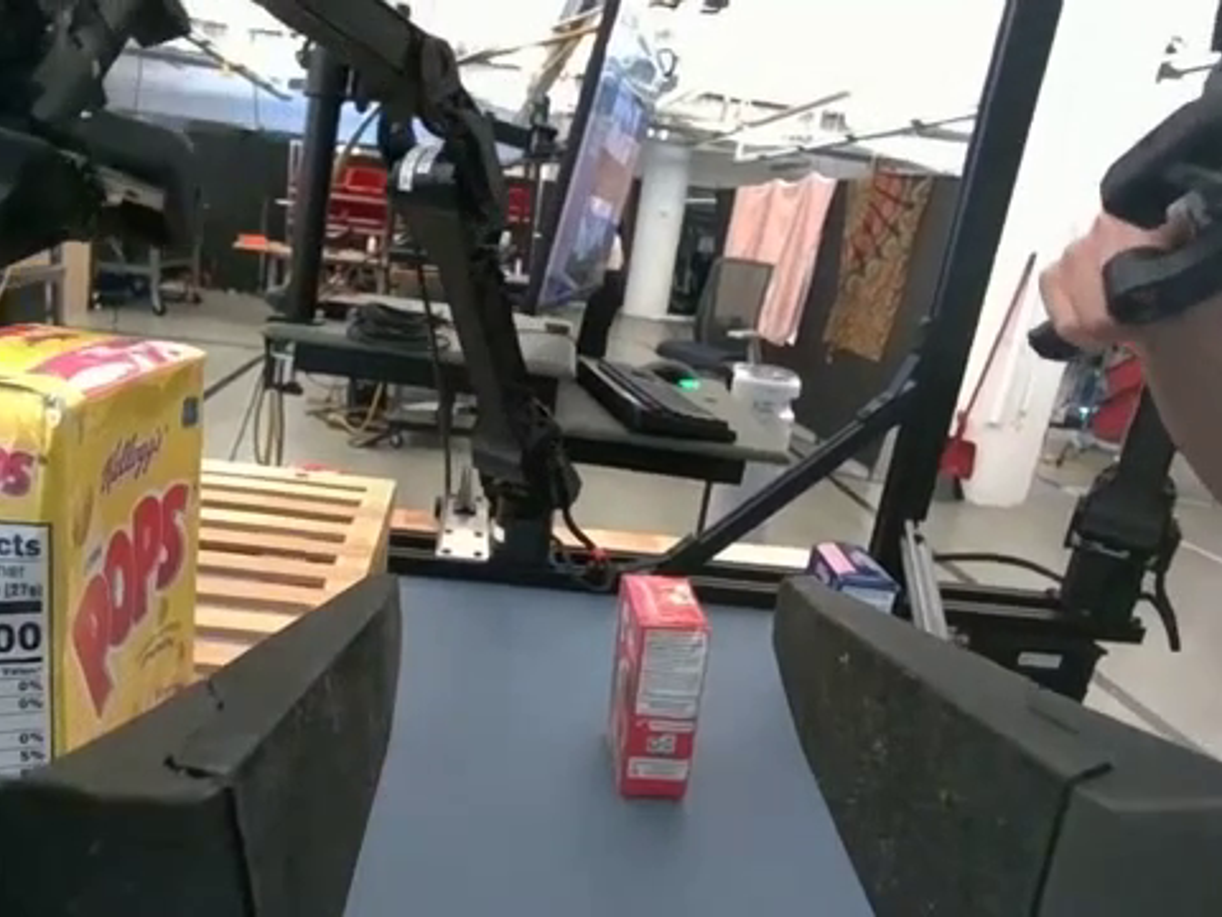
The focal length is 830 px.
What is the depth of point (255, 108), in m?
5.047
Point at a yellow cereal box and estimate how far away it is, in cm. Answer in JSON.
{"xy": [14, 441], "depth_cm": 13.2}
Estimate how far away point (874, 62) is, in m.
4.711
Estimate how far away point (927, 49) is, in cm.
463.8
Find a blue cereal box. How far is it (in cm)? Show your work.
Position in the image: (851, 559)
Opposite edges: (812, 551), (898, 594)
Span in pixels = sqrt((898 - 812)^2 + (594 - 551)^2) = 96 px
Actual span: about 6.8 cm
Distance from the camera = focal length * actual span / span in pixels = 830 * 6.8 / 96 = 58.8 cm
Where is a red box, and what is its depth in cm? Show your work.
Position in the image: (658, 673)
Opposite edges: (647, 795), (668, 580)
Span in pixels = sqrt((668 - 647)^2 + (795 - 580)^2) = 216 px
Actual span: about 13.1 cm
Distance from the camera = focal length * actual span / span in pixels = 830 * 13.1 / 216 = 50.3 cm
